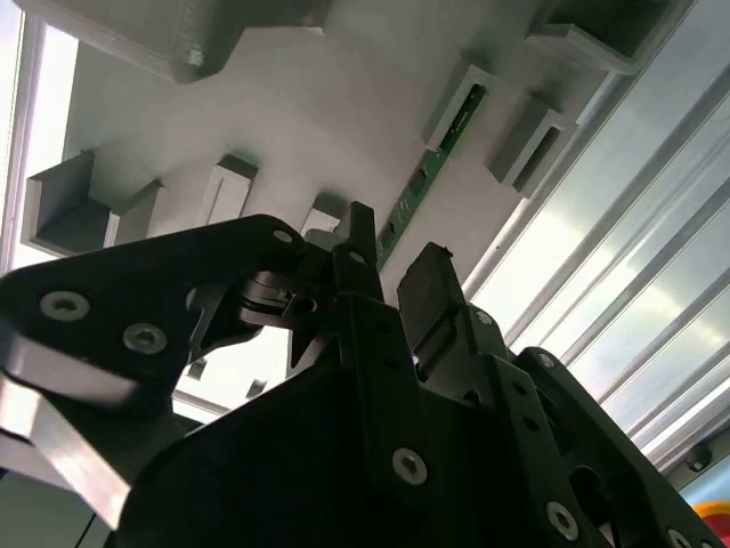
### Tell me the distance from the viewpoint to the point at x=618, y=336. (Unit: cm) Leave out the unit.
26.3

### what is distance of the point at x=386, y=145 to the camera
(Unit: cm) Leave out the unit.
20.6

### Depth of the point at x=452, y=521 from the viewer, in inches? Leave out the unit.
2.7

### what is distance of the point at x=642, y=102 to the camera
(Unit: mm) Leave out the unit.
200

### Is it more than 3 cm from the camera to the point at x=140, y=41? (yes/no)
yes

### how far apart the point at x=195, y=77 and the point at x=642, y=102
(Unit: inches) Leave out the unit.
8.0

